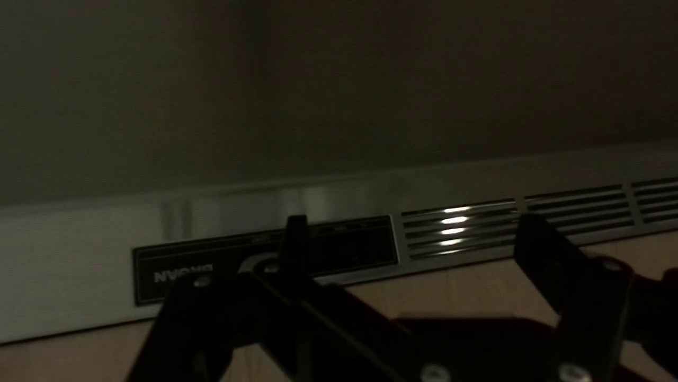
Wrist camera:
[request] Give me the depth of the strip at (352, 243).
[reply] ~9.0in
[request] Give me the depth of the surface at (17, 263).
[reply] ~7.5in
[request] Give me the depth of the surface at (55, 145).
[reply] ~6.7in
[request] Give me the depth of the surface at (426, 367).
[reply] ~2.8in
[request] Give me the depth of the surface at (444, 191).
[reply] ~9.7in
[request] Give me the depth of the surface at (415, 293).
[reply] ~9.1in
